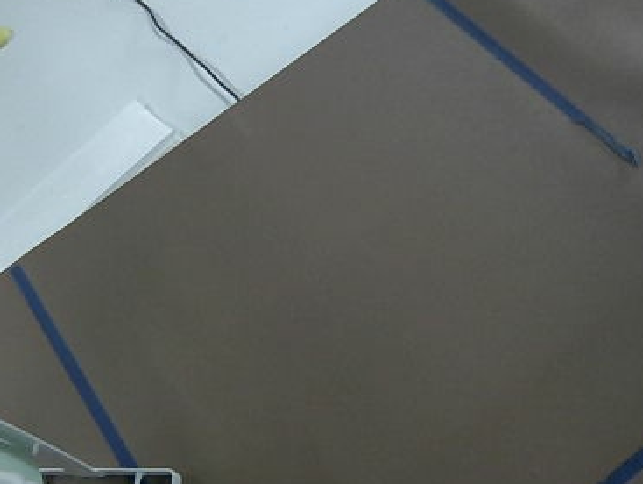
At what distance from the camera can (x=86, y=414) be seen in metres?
0.568

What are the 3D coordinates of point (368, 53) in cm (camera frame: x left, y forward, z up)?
(-3.8, 66.9, 15.2)

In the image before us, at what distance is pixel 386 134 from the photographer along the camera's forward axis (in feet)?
2.065

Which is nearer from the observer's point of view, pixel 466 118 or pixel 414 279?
pixel 414 279

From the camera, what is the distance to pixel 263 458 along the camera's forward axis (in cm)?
52.9

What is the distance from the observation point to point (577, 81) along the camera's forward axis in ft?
2.031

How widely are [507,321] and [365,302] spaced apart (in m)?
0.097

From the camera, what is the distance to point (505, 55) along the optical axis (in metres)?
0.642

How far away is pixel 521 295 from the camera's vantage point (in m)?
0.548

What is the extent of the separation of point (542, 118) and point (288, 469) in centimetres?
31.3

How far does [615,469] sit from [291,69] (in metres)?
0.392

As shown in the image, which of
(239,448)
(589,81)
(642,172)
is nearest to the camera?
(239,448)

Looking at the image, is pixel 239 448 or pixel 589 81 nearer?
pixel 239 448

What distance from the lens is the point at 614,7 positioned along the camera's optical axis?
0.643m

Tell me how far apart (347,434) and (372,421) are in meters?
0.018

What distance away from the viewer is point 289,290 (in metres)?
0.583

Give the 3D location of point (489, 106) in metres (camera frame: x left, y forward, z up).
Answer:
(-0.127, 0.624, 0.102)

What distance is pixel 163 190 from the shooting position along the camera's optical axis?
0.645 metres

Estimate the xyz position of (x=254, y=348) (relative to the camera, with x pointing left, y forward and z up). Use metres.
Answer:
(0.047, 0.567, -0.074)

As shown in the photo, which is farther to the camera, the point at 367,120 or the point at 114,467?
the point at 367,120

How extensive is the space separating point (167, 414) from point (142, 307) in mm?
87

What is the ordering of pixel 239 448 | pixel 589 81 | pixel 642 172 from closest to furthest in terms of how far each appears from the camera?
pixel 239 448
pixel 642 172
pixel 589 81

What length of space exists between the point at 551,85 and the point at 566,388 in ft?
0.776
